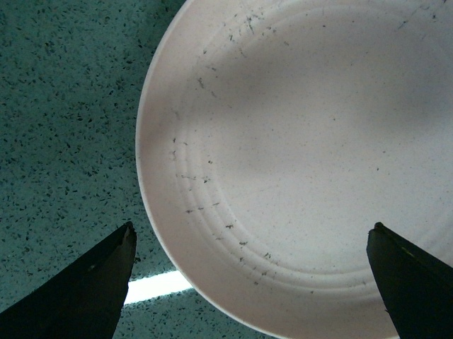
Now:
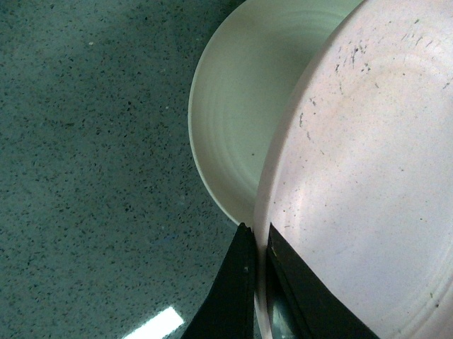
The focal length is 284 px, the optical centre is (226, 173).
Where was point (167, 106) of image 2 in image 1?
out of view
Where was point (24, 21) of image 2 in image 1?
out of view
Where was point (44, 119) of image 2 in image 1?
out of view
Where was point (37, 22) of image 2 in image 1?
out of view
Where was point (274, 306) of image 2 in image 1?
on the gripper
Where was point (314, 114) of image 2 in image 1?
moved
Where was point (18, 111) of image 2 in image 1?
out of view
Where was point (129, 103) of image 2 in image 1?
out of view
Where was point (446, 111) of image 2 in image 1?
out of view
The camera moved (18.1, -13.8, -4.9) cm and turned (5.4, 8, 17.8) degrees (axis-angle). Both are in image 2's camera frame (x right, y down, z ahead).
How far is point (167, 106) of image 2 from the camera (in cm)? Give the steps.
In image 1: out of view, so can't triangulate
Depth by eye ≈ 23.3 cm
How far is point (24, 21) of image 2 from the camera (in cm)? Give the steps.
In image 1: out of view, so can't triangulate
Depth by eye ≈ 21.6 cm
